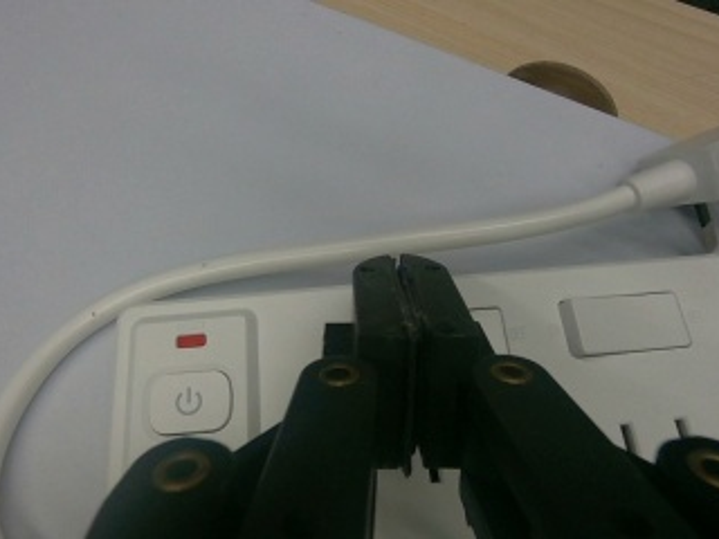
**Question:** Give me the depth of point column 304, row 394.
**Answer:** ~0.067 m

**Question:** I want to know how far point column 490, row 295 is from point column 632, row 266.
**Answer:** ~0.037 m

**Question:** Does point column 452, row 290 lie farther from the camera than point column 34, row 306? Answer yes or no.
**Answer:** no

**Question:** In this picture, how far from the camera is point column 632, row 266?
**Answer:** ~0.121 m

**Question:** What is the distance between the camera and point column 535, row 286?
**Answer:** ~0.119 m

**Question:** What's the camera depth reading for point column 79, row 492?
**Answer:** ~0.124 m

**Question:** If I'm looking through this camera, how far away is point column 490, row 295?
**Answer:** ~0.118 m

**Question:** how far apart point column 452, row 290 and point column 535, row 286
**Answer:** ~0.041 m

